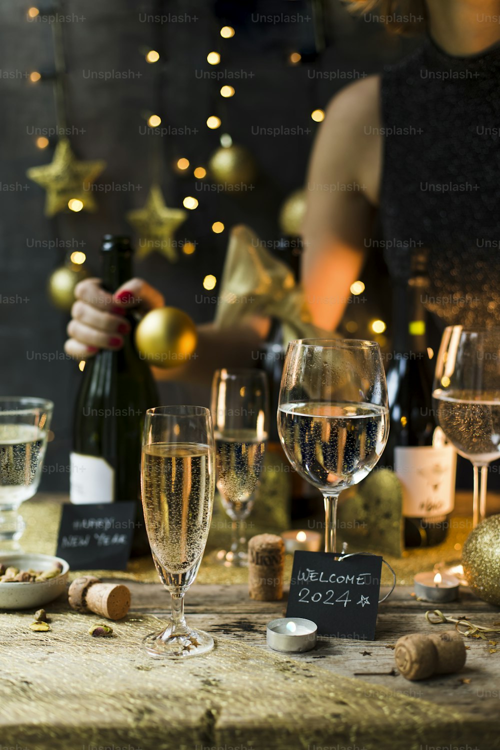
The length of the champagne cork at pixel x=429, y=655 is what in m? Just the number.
0.05
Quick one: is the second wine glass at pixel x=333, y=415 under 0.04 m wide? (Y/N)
N
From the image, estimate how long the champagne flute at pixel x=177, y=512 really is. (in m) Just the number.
0.17
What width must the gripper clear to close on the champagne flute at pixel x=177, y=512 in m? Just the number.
0.05
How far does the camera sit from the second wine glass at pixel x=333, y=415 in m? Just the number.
0.76
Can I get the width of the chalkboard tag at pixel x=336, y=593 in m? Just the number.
0.07
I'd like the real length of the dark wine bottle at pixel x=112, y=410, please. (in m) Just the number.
0.31
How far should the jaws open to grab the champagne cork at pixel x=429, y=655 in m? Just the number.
0.03
